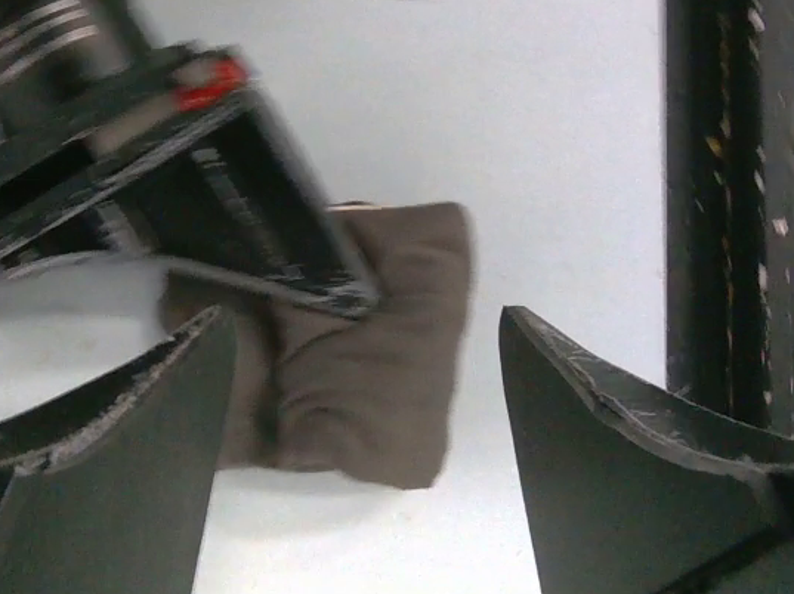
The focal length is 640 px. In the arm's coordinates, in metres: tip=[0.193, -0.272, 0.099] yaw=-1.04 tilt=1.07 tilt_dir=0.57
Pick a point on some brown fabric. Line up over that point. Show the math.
Brown fabric: pixel (340, 395)
Going straight down, the gripper lands at: (383, 339)
Offset right in the picture ~ -0.014 m
Offset up in the picture ~ -0.018 m
Picture right, in the arm's axes = (cos(yaw), sin(yaw)) = (cos(-1.04), sin(-1.04)) = (0.506, -0.862)
Picture up, in the arm's axes = (-sin(yaw), cos(yaw)) = (0.862, 0.506)
Move = offset right * picture right + offset up * picture up = -0.014 * (0.506, -0.862) + (-0.018) * (0.862, 0.506) = (-0.023, 0.003) m
Goal = tip + move = (0.193, -0.272) + (-0.023, 0.003) = (0.170, -0.269) m
Distance to move = sqrt((-0.023)**2 + 0.003**2) = 0.023 m
Lined up already (within 0.02 m)? 0.023 >= 0.02, so no
